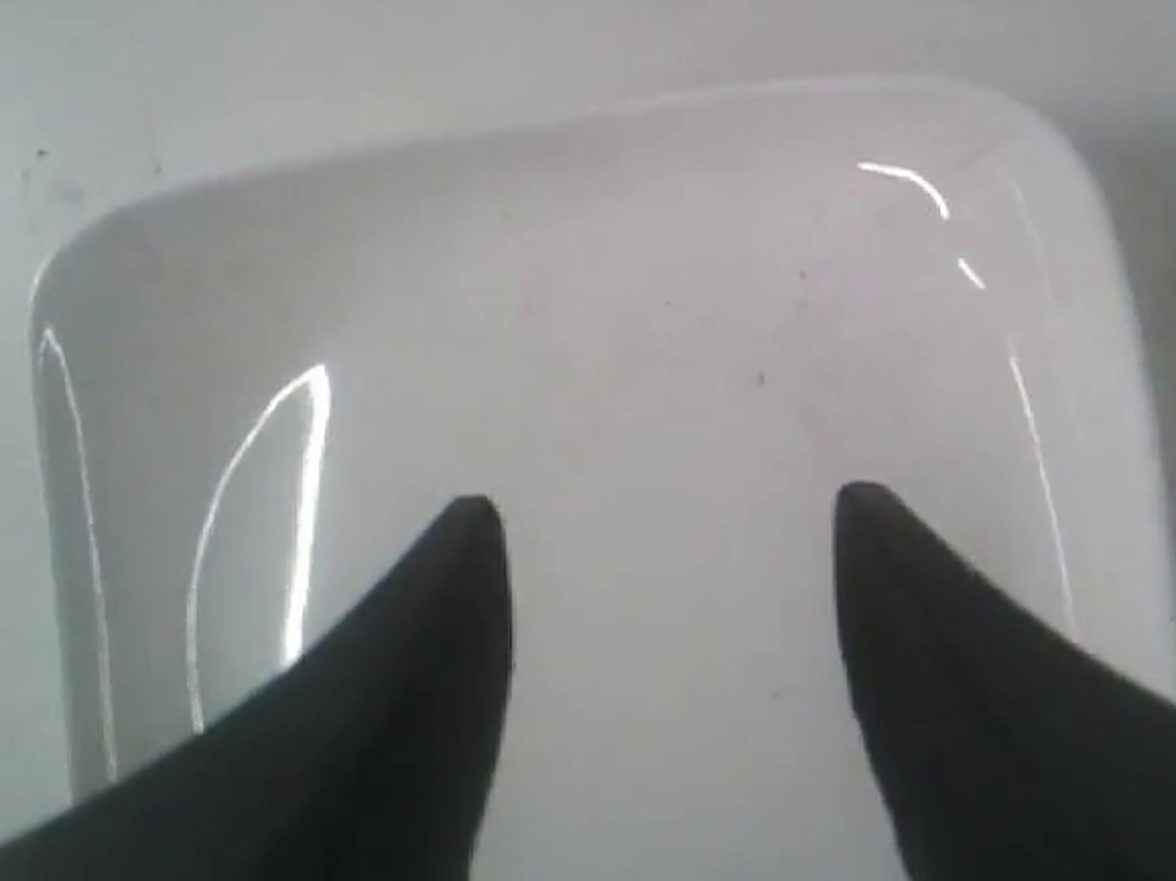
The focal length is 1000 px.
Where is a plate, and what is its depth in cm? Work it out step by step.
Location: (610, 252)
Edges: (58, 571), (1156, 446)
Size in the image = √((1156 − 58)² + (571 − 446)²) = 1105 px
Actual size ≈ 26.1 cm
Distance from the camera = focal length × actual size ÷ size in the image = 1000 × 26.1 ÷ 1105 = 23.6 cm
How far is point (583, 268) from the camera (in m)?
0.23
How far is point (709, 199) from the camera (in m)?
0.22
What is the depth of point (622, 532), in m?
0.23
